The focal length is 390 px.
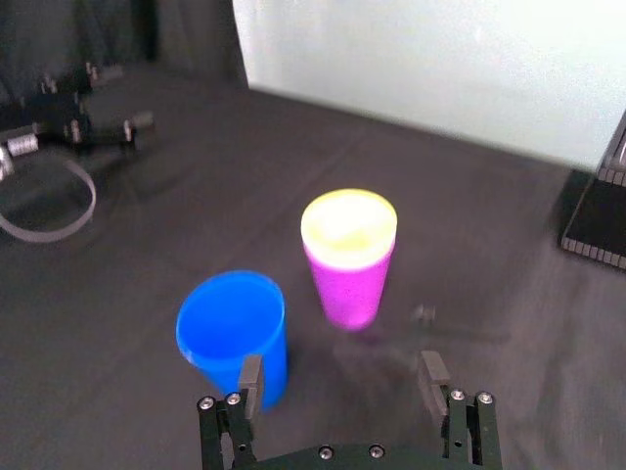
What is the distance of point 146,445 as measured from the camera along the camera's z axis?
0.255 meters

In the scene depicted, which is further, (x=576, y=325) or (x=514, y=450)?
(x=576, y=325)

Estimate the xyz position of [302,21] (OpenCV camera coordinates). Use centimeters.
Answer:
(-3.1, -48.6, 84.6)

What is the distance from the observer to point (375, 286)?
10.60 inches

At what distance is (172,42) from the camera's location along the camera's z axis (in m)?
0.857

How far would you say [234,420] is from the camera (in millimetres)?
144

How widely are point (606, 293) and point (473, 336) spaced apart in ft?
0.398

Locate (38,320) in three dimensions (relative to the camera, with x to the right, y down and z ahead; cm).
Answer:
(-24.6, 7.0, 33.7)

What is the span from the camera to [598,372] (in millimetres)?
266

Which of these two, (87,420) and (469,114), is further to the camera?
(469,114)

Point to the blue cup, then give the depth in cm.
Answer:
[233, 328], 27.3 cm

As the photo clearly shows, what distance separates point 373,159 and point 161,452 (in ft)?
1.217

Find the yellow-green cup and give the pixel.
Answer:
[349,220]

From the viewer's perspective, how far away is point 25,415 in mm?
276

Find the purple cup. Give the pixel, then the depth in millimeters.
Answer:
[349,288], 260 millimeters

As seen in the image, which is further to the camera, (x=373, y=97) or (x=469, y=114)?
(x=373, y=97)

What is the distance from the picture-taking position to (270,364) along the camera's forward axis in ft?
0.732

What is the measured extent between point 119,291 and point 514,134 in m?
0.702

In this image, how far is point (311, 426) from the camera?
255 millimetres

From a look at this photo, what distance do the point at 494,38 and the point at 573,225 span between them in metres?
0.461
